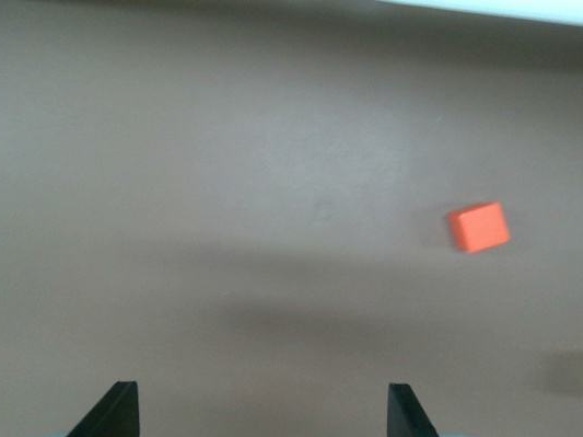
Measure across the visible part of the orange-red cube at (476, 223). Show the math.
Physical size ≈ 5.8 cm
Opposite edges: (471, 205), (484, 250)
Size in pixels = sqrt((484 - 471)^2 + (250 - 205)^2) = 47 px
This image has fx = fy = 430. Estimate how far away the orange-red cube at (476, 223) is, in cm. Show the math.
Distance from the camera = focal length * physical size / size in pixels = 430 * 5.8 / 47 = 53.1 cm
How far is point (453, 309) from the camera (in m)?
0.569
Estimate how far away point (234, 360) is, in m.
0.597
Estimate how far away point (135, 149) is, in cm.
57.7
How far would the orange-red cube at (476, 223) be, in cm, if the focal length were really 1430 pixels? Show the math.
Distance from the camera = focal length * physical size / size in pixels = 1430 * 5.8 / 47 = 176.5 cm
